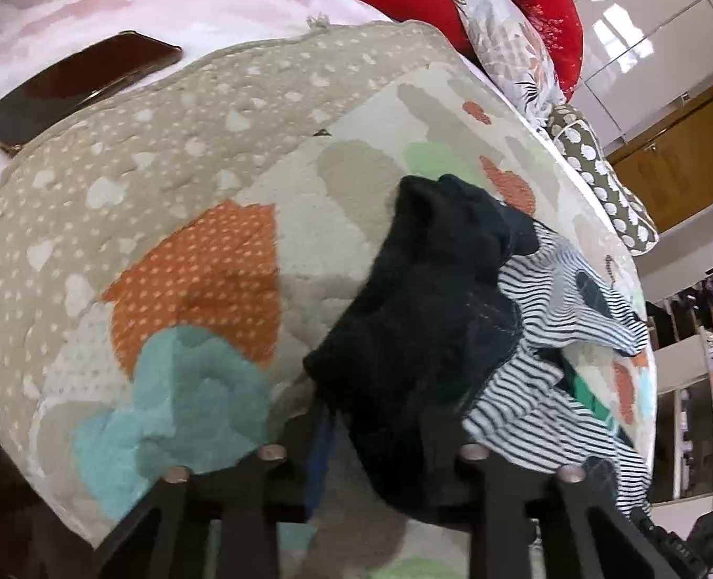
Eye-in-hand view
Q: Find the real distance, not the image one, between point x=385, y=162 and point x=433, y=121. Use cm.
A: 12.1
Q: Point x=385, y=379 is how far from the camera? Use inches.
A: 4.5
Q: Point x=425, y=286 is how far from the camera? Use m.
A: 0.147
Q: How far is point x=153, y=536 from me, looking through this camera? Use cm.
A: 4.6
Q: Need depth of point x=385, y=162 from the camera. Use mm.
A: 217
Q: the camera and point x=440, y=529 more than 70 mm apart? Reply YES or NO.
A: YES
